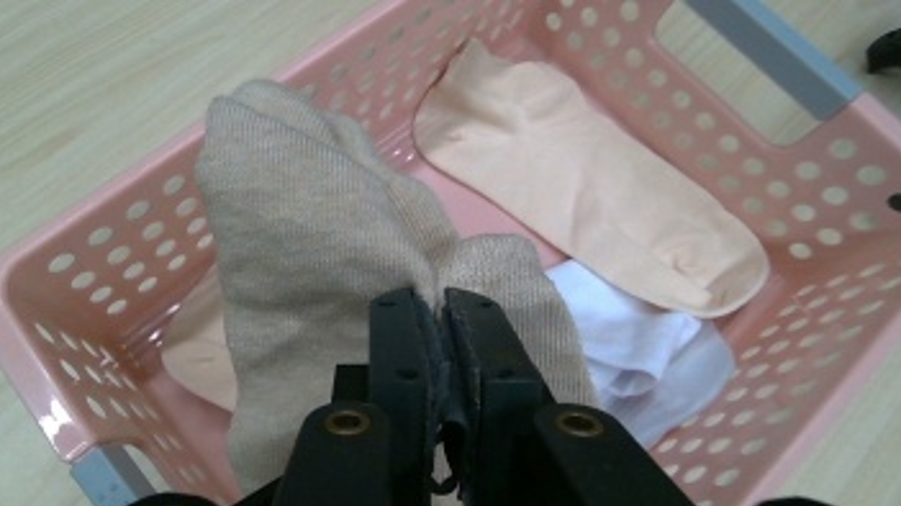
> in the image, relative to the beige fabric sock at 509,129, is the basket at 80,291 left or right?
left
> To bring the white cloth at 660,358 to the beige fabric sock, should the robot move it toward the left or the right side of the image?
left
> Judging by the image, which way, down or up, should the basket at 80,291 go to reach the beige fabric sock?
up
